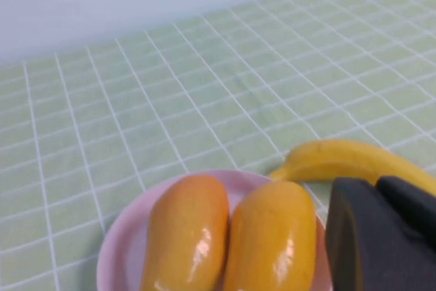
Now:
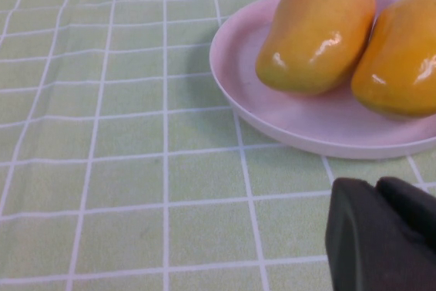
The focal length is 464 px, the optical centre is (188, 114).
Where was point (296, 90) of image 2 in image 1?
out of view
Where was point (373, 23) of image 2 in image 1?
[229, 222]
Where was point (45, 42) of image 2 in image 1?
out of view
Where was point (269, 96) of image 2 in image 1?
out of view
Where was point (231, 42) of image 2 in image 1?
[116, 254]
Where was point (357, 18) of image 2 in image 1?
[214, 230]
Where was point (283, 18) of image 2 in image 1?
[154, 241]
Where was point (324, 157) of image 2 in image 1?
out of view
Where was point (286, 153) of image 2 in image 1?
out of view
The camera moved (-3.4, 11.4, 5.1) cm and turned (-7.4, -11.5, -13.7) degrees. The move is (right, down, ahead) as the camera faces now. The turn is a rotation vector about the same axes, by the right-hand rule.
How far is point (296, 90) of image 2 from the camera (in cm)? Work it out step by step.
In image 1: out of view, so can't triangulate
Depth ≈ 29.4 cm
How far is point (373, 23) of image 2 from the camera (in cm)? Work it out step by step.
In image 1: (229, 222)
Lens distortion: small
Corrected for the turn = (229, 222) rotated by (7.4, 11.5, 13.7) degrees = (303, 181)
Shift in y = 181 − 23 = 158 px
Pixels from centre = 181 − 114 = 67 px
Depth = (focal length × move down − pixels from centre × move ahead) ÷ shift = (464 × 11.4 − 67 × 5.1) ÷ 158 = (5289.6 − 341.7) ÷ 158 = 4947.9 ÷ 158 = 31.3 cm
